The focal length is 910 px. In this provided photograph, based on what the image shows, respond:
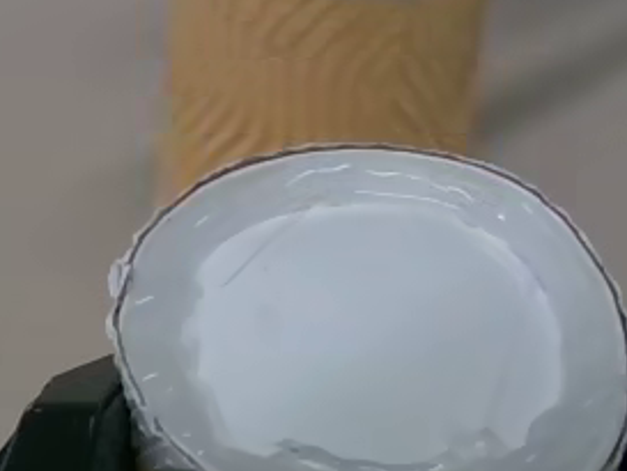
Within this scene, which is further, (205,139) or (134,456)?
(205,139)

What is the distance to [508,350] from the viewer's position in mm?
85

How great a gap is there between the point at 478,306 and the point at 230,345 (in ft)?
0.081

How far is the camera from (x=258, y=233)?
0.315 ft

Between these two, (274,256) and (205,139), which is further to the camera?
(205,139)

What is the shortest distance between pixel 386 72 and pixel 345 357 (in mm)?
81

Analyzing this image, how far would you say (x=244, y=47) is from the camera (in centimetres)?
15.5

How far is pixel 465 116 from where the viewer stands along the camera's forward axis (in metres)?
0.174

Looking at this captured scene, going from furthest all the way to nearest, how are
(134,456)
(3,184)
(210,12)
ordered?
1. (3,184)
2. (210,12)
3. (134,456)

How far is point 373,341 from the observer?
85mm

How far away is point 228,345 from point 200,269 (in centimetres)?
1.1

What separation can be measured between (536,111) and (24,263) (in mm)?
141

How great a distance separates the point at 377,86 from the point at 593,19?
0.157 m

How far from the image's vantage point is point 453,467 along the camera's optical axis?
0.074 metres

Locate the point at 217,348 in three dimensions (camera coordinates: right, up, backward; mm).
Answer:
(-9, -10, -84)

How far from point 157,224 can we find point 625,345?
48mm

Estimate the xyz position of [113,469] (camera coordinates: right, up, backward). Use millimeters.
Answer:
(-17, -20, -74)

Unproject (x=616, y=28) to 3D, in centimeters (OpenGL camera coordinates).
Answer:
(9.2, 6.2, -28.5)

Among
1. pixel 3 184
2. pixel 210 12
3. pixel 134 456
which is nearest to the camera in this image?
pixel 134 456

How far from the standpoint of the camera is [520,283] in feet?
0.301

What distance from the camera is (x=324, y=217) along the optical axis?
9.8 centimetres

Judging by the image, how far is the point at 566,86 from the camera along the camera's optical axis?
10.27 inches
